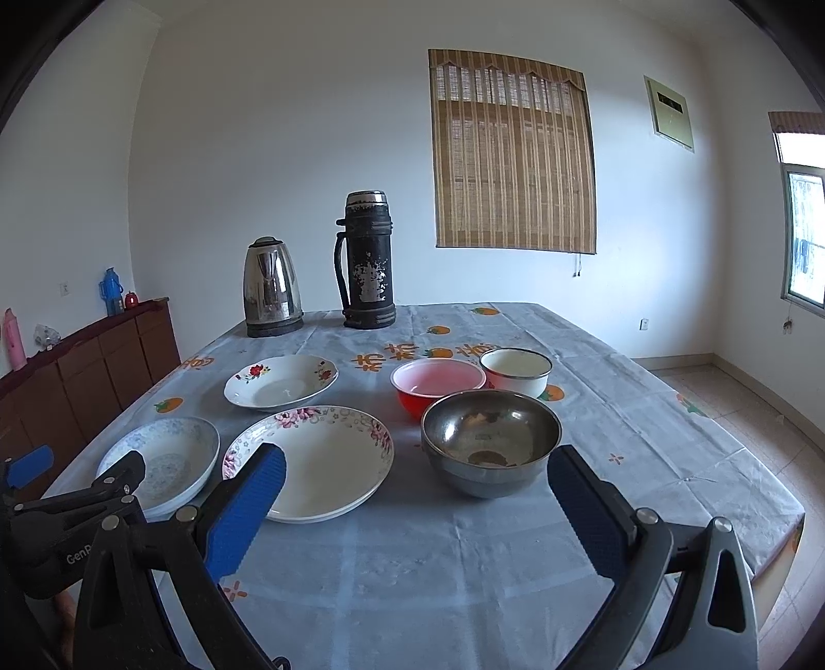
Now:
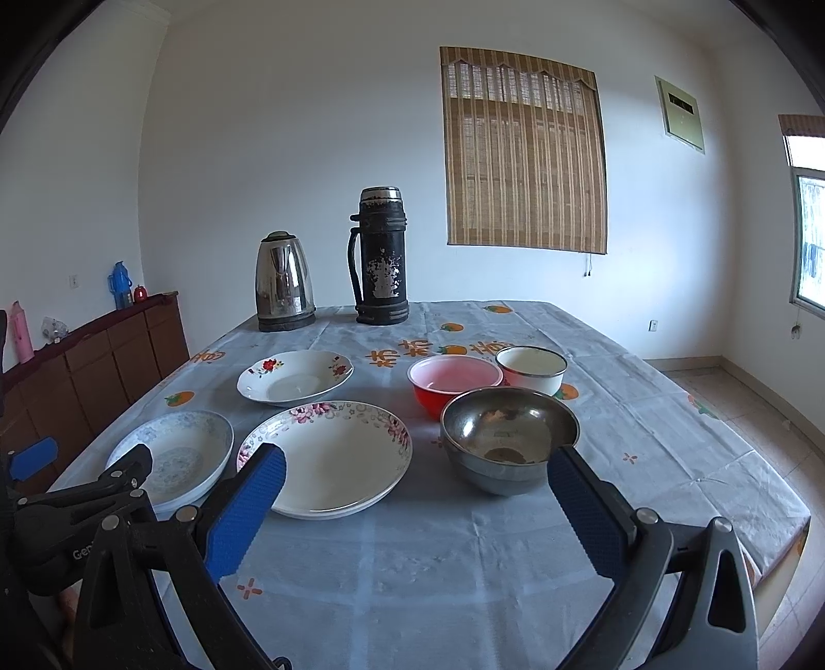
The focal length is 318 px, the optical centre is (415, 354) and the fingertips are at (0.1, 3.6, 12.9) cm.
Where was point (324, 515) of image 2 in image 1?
[306, 518]
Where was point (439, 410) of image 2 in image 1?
[421, 414]
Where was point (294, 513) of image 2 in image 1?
[279, 517]
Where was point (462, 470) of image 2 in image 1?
[443, 474]
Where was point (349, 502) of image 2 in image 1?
[331, 506]
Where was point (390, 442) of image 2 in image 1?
[373, 446]
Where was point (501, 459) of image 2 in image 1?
[482, 463]
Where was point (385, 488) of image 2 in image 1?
[367, 492]
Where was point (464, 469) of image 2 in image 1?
[445, 472]
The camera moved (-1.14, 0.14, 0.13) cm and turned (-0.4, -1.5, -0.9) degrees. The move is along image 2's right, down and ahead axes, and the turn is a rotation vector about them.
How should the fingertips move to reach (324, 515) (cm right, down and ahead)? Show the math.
In image 1: (306, 518)
Lens distortion: too large to triangulate
Depth: about 21.0 cm
Right of the camera: about -6.9 cm
Down from the camera: about 12.1 cm
From the fingertips = (right, down, depth) - fingertips = (-6.9, 12.1, 21.0) - (0.1, 3.6, 12.9) = (-7.0, 8.5, 8.1) cm
Is that point where the fingertips would close? no
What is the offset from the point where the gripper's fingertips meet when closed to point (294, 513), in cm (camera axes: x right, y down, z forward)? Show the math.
In image 1: (279, 517)
Lens distortion: too large to triangulate
Depth: about 21.0 cm
Right of the camera: about -9.3 cm
Down from the camera: about 12.2 cm
From the fingertips = (right, down, depth) - fingertips = (-9.3, 12.2, 21.0) - (0.1, 3.6, 12.9) = (-9.4, 8.6, 8.1) cm
Is that point where the fingertips would close? no
